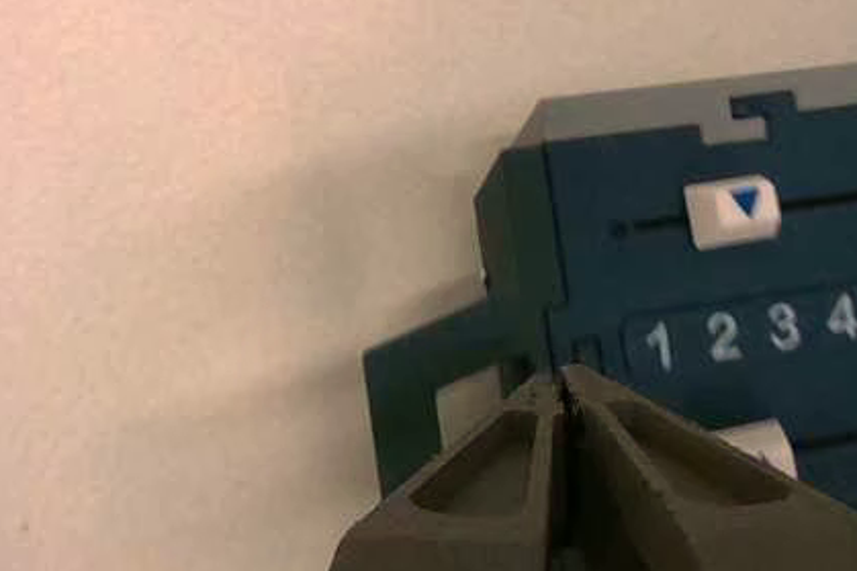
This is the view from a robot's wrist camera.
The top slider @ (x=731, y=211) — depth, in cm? ~19.2 cm
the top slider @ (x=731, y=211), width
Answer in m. ~0.020 m
